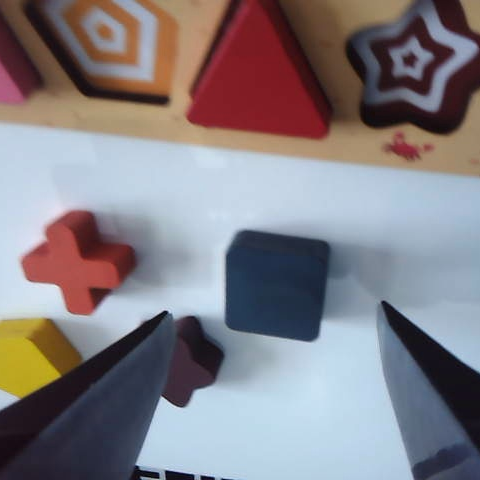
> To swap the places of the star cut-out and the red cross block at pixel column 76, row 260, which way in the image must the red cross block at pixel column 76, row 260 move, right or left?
right
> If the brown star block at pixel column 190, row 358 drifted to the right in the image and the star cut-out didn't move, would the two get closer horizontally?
yes
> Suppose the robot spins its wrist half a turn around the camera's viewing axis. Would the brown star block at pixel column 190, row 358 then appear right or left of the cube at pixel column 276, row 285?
right
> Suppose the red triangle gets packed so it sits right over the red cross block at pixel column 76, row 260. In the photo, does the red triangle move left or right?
left
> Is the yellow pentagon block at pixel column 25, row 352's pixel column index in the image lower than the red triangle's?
yes
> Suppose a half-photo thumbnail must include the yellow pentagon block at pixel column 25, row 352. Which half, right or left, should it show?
left
